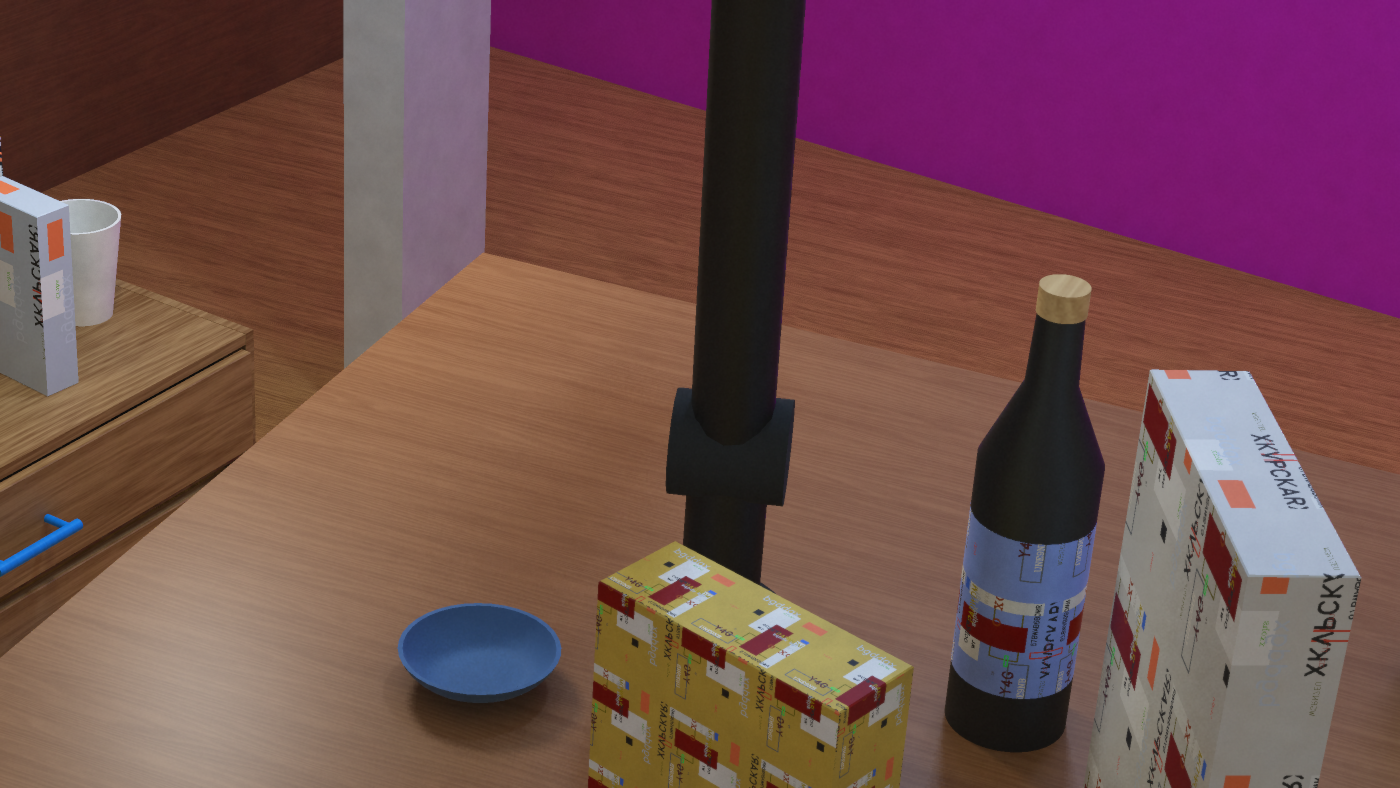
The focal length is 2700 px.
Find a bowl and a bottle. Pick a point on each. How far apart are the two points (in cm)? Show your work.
Bowl: pixel (479, 652), depth ≈ 171.3 cm
Bottle: pixel (1029, 543), depth ≈ 158.9 cm
Gap across the image ≈ 34.2 cm
Depth gap = 171.3 − 158.9 = 12.4 cm
Total distance = √(gap across the image² + depth gap²) = √(34.2² + 12.4²) = 36.4 cm
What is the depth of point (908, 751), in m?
1.655
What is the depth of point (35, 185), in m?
4.399
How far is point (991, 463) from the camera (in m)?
1.587
